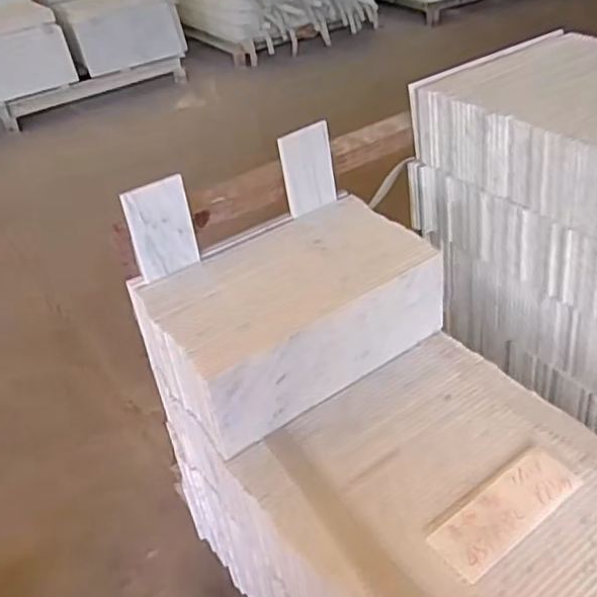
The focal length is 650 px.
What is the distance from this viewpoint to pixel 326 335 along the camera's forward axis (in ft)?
3.31

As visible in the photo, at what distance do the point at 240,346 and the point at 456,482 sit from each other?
0.36m

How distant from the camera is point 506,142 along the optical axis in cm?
114.6

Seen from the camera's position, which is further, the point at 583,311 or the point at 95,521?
the point at 95,521

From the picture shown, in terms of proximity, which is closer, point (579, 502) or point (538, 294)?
point (579, 502)

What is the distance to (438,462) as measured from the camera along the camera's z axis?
954 mm

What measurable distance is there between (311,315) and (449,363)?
26.7cm

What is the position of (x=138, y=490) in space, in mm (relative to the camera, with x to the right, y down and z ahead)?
(-498, 595, 2024)

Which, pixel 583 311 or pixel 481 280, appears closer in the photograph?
pixel 583 311

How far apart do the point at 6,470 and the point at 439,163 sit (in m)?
1.50

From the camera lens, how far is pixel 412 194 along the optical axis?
1379 mm

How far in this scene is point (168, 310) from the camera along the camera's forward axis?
100.6 centimetres

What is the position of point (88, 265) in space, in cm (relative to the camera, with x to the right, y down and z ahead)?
(-87.4, -13.7, 270.5)

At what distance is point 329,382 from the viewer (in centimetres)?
102.7

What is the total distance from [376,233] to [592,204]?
350mm

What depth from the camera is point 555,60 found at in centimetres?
129.9

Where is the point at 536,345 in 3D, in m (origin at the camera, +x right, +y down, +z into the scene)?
(0.469, 0.093, 1.288)

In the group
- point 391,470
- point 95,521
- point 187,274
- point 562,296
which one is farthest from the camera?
point 95,521

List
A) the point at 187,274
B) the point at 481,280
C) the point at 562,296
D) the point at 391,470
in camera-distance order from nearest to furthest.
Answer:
1. the point at 391,470
2. the point at 187,274
3. the point at 562,296
4. the point at 481,280

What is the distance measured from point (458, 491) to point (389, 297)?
314mm

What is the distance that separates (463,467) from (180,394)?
0.45 m

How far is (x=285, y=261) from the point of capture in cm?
110.5

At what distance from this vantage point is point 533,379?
52.18 inches
